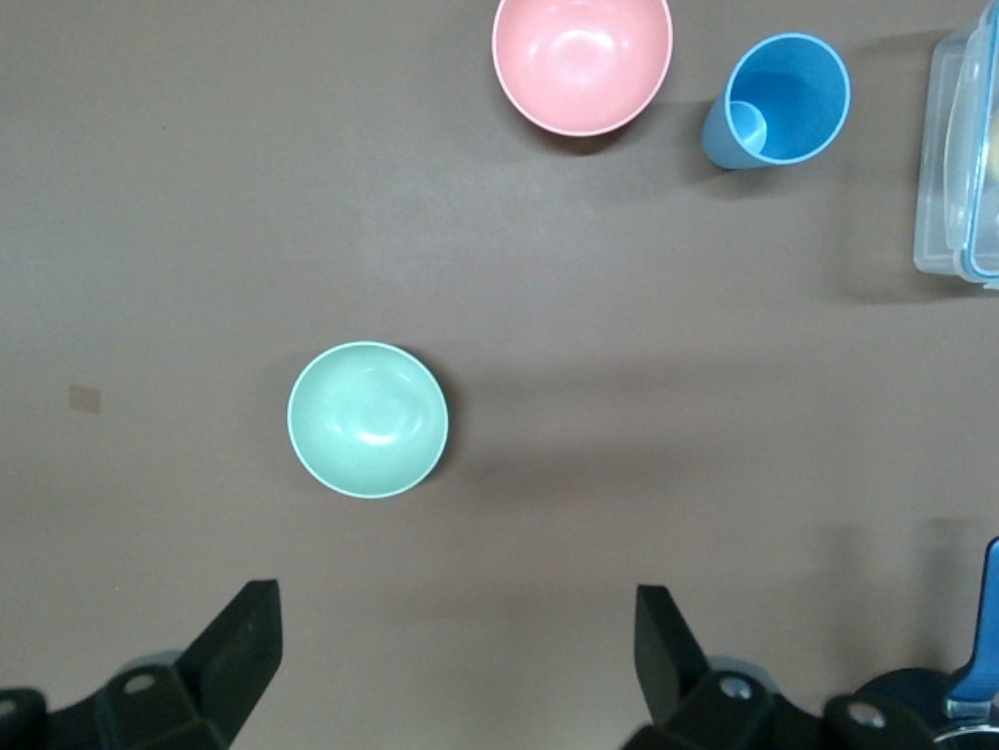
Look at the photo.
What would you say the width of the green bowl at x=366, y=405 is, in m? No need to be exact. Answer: ~0.13 m
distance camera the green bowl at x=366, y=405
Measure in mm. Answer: ~548 mm
